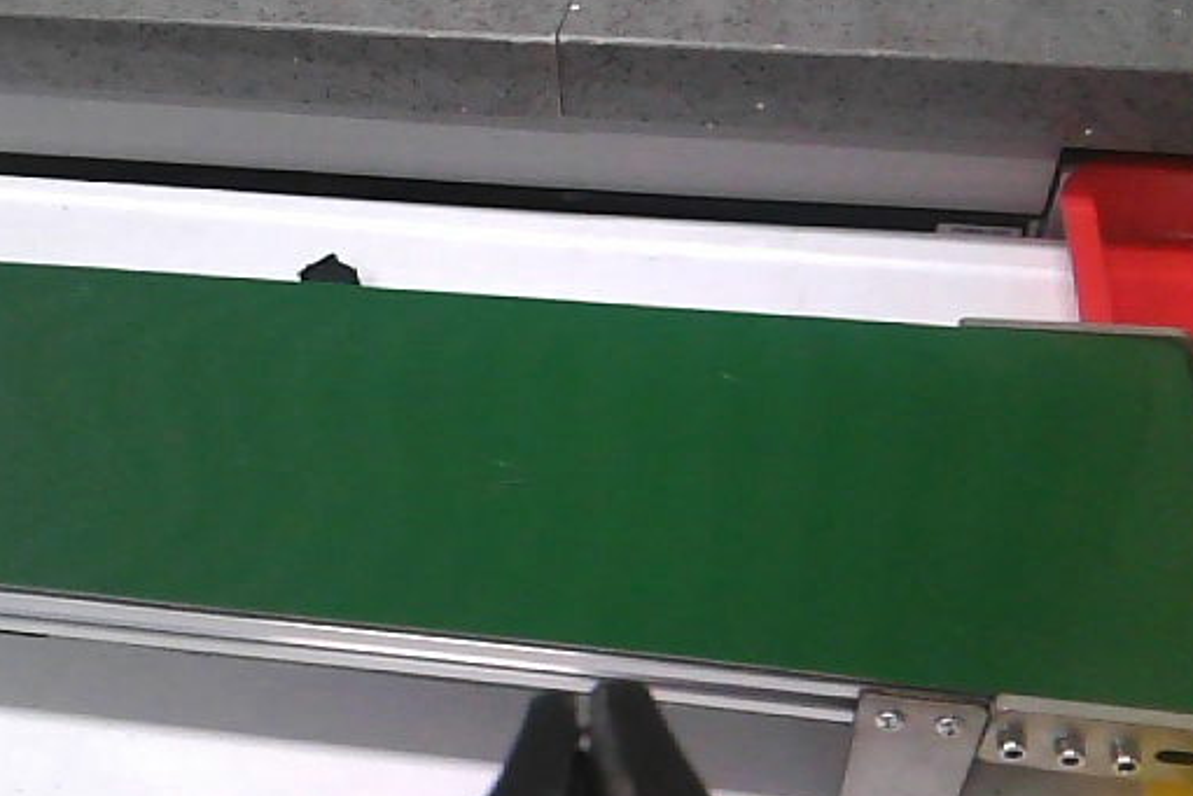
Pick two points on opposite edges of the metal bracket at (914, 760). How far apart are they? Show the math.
True span: about 3.3 cm
Opposite edges: (850, 747), (967, 771)
Span in the image = sqrt((967 - 850)^2 + (771 - 747)^2) = 119 px
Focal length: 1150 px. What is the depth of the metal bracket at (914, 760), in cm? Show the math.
Depth = focal length * true span / span in the image = 1150 * 3.3 / 119 = 31.9 cm
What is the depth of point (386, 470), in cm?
36.7
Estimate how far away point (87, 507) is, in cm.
36.3
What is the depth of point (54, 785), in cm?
37.7
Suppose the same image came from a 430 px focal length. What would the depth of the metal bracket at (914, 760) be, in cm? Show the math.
Depth = focal length * true span / span in the image = 430 * 3.3 / 119 = 11.9 cm
